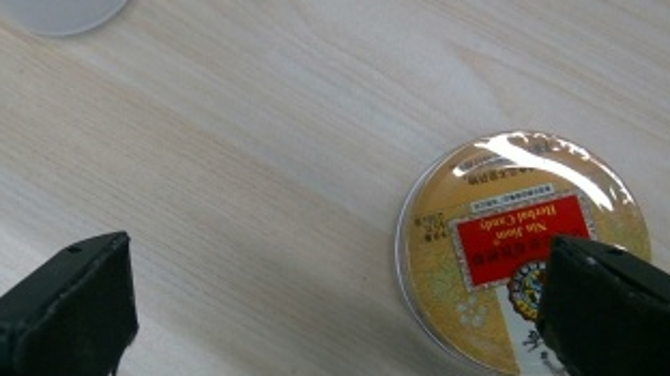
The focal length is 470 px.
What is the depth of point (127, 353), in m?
0.149
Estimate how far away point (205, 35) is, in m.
0.163
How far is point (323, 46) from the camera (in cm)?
16.2
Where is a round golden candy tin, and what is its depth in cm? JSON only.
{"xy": [518, 190], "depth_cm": 13.3}
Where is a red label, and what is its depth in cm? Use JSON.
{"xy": [505, 239], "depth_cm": 13.1}
